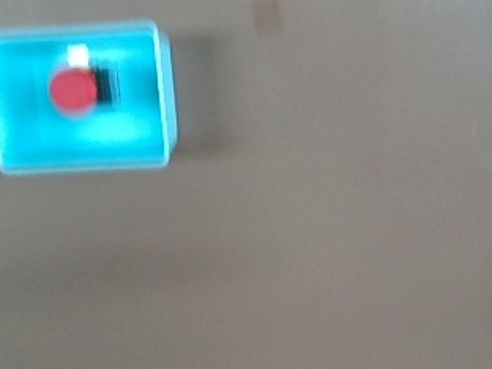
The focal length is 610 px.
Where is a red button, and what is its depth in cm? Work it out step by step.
Position in the image: (73, 85)
Endpoints: (49, 91), (96, 91)
Size in pixels = 96 − 49 = 47 px
True size ≈ 3.7 cm
Depth = focal length × true size ÷ size in pixels = 610 × 3.7 ÷ 47 = 48.0 cm
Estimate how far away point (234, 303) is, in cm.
59.6
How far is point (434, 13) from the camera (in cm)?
52.8
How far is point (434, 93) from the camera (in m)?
0.544
